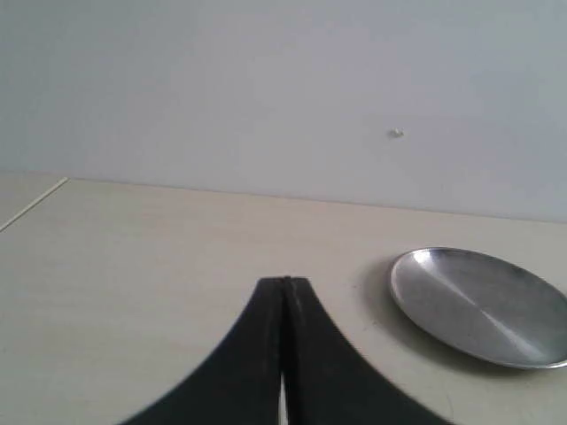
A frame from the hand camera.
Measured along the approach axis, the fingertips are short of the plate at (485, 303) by 31 centimetres.
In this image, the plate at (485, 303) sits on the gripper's right.
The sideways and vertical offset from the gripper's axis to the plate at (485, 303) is 22 centimetres right and 21 centimetres down.
